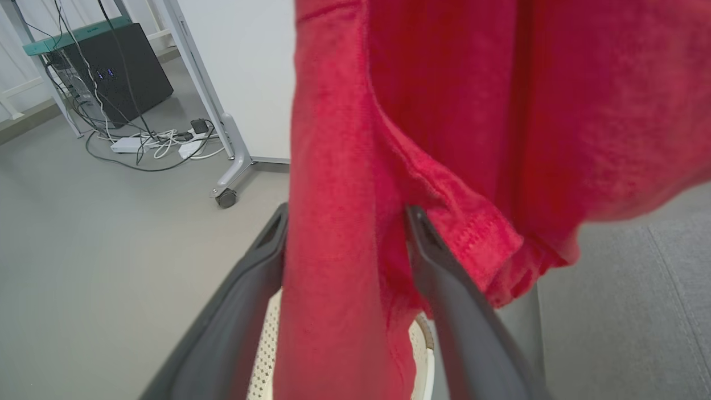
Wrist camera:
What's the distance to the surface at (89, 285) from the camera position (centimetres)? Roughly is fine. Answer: 73
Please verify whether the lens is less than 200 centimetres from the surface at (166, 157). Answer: Yes
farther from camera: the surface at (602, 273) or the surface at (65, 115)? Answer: surface at (65, 115)
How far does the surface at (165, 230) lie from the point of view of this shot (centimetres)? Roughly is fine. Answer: 85
